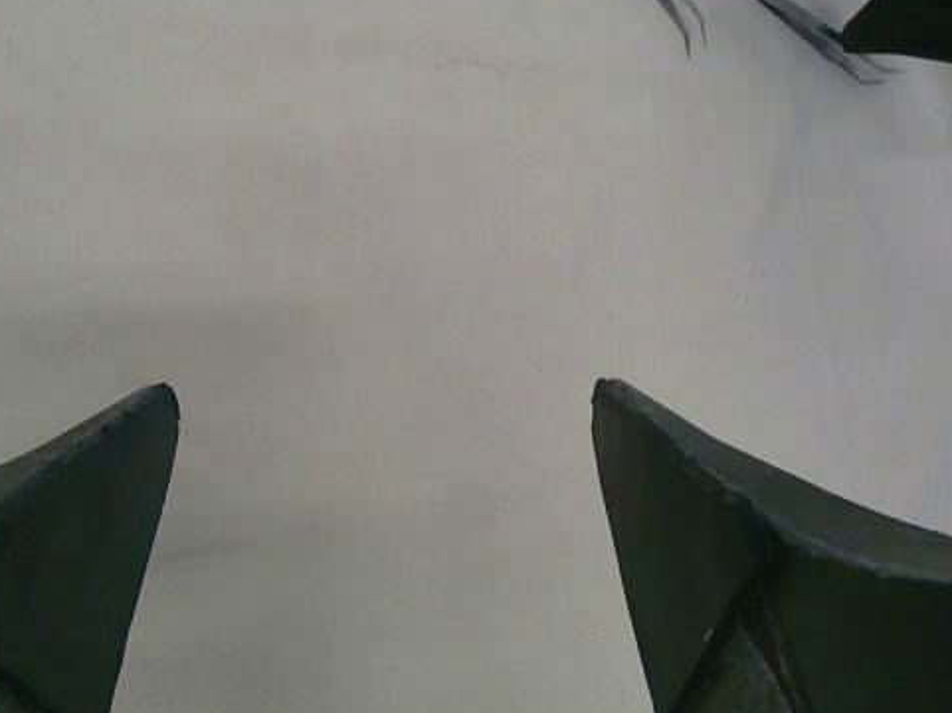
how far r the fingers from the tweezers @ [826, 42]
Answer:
374 mm
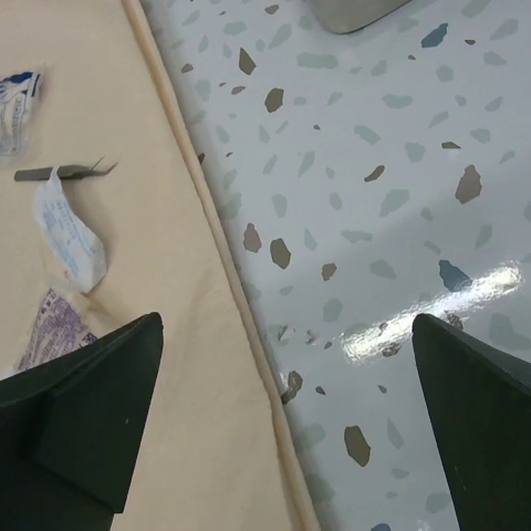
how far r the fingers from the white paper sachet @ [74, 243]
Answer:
237 mm
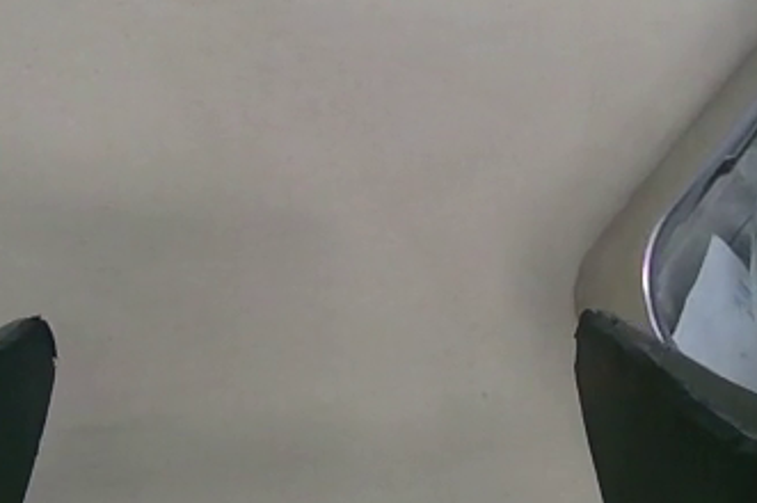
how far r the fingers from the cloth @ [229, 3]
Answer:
141 mm
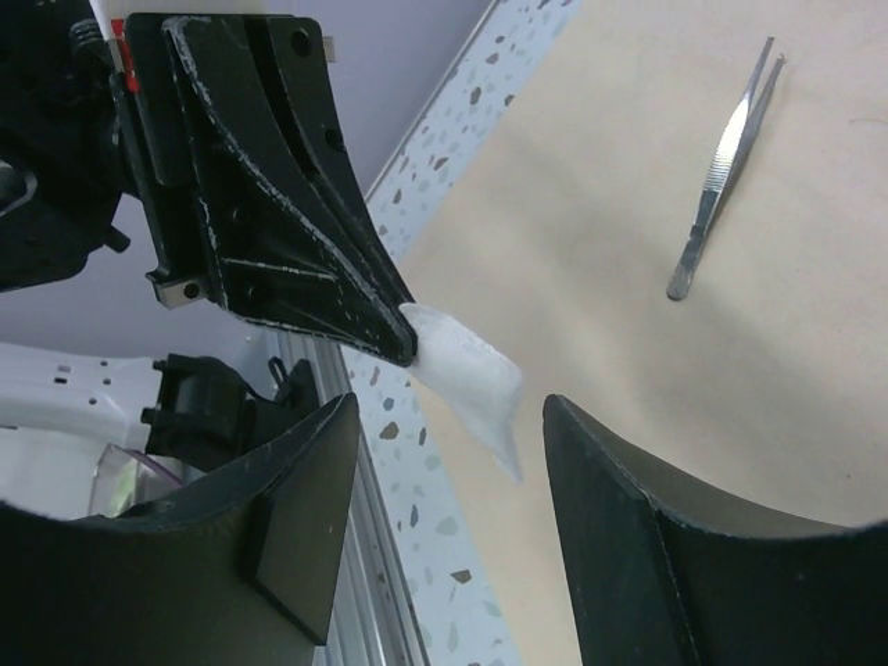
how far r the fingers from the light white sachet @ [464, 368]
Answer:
19 mm
